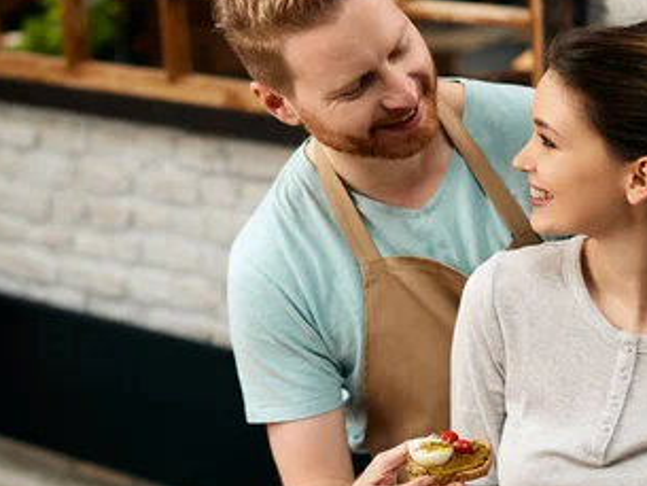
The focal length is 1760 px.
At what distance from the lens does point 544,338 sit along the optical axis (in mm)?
2126

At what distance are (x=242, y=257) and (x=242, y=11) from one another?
0.33 m

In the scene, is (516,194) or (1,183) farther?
(1,183)

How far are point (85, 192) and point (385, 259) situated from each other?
235cm

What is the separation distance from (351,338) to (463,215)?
23 centimetres

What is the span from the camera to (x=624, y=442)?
6.72 ft

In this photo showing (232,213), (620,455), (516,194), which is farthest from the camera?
(232,213)

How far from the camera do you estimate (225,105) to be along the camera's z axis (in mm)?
4177

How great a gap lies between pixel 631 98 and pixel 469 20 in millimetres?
1712

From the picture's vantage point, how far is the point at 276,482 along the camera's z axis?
432 cm

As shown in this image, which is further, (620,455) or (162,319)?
(162,319)

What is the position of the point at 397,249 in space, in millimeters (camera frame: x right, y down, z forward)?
(101, 9, 2403)

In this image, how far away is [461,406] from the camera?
2.21 m

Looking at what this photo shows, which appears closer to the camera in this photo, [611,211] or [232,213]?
[611,211]

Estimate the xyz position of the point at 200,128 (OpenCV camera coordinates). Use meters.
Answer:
(-0.30, -0.28, 4.26)

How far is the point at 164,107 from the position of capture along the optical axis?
4.33 metres

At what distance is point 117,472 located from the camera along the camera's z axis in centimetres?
471

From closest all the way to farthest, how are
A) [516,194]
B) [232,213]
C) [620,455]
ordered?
[620,455] → [516,194] → [232,213]

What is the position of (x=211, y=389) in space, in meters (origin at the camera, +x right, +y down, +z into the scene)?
(-0.28, 0.37, 4.41)

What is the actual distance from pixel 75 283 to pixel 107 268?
0.45 ft

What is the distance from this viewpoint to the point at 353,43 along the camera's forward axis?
7.33 feet

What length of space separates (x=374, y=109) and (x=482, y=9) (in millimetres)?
1514

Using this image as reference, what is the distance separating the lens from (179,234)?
14.6 feet
